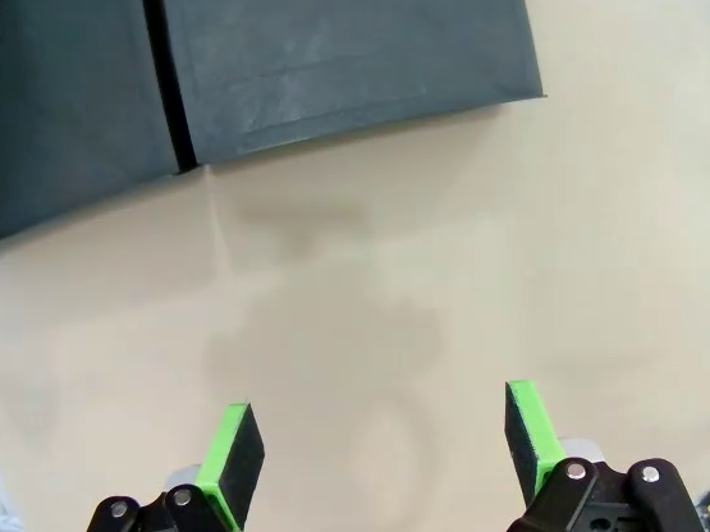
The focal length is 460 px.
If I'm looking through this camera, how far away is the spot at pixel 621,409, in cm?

33.6 centimetres

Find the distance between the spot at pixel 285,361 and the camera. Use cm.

31.4 centimetres

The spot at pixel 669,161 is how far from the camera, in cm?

33.6 centimetres

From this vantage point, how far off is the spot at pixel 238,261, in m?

0.310 metres

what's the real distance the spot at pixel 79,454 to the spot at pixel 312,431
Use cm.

19.2 centimetres

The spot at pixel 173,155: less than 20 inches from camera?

Yes

